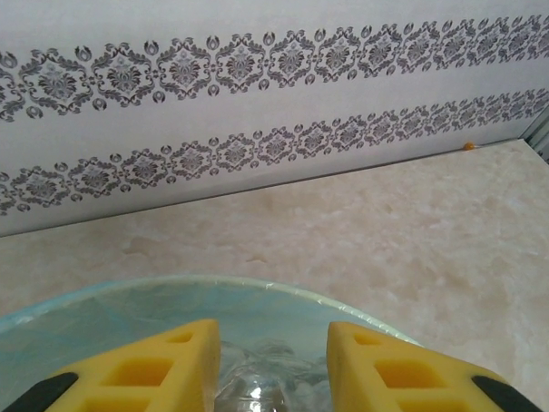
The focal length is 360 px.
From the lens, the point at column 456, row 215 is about 568 mm away.
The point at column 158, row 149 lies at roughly 435 mm from the camera.
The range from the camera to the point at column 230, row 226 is 500 mm.
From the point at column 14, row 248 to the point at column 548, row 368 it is 681 mm.
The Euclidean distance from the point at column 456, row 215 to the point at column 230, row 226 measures 358 mm.
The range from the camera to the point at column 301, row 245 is 498 mm.
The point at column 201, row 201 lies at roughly 518 mm from the camera.
